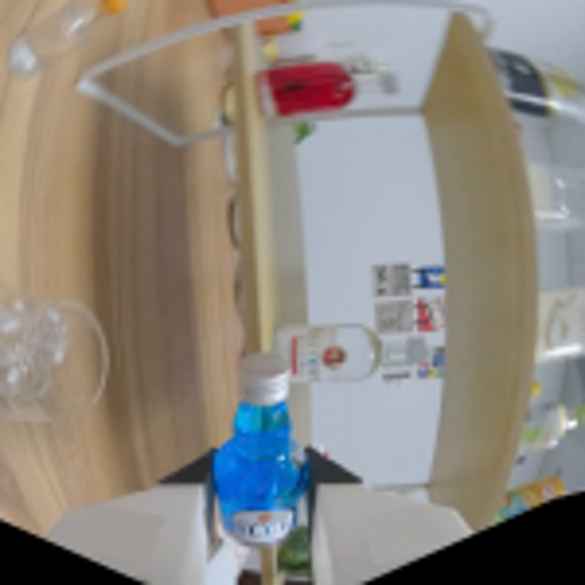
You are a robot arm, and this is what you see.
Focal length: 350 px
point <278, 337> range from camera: 22 cm
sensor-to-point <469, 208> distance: 25 cm
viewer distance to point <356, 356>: 20 cm
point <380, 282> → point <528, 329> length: 187 cm
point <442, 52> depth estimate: 22 cm
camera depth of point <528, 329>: 17 cm
